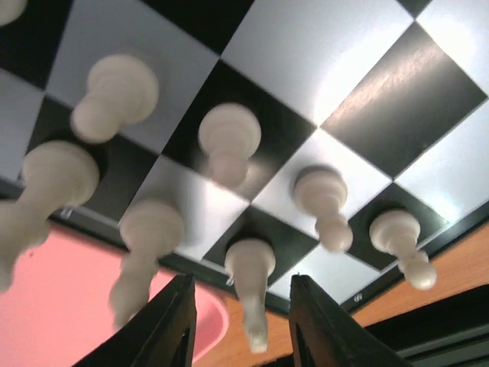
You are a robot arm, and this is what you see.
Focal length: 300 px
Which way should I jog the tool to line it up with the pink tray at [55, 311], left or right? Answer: Should be left.
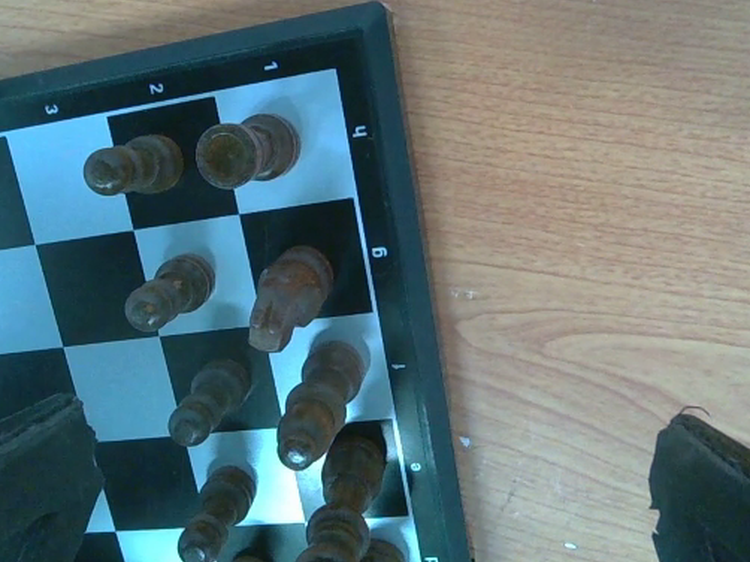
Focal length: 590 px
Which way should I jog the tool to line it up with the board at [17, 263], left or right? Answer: Should be left.
